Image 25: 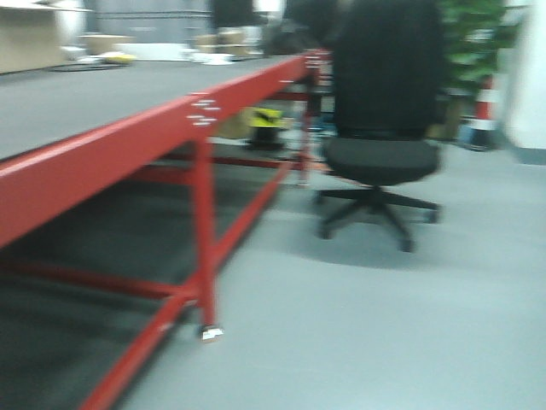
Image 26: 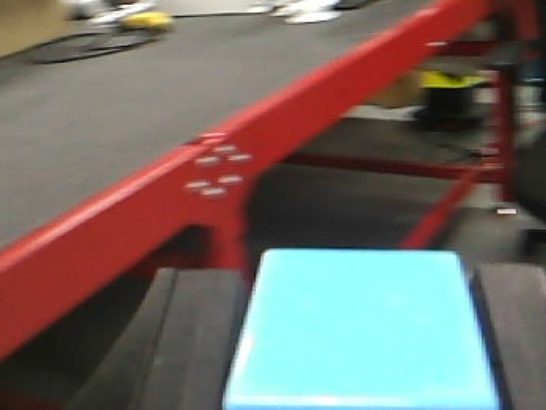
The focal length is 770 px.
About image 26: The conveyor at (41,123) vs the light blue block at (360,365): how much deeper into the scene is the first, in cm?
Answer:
130.7 cm.
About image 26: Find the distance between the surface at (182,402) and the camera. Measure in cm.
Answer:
8.9 cm.
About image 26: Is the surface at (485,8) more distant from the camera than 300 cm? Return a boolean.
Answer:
False
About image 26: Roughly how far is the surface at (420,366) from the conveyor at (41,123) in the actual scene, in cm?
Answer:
137.9 cm.
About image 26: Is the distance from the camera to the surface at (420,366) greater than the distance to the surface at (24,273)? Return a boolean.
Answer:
False
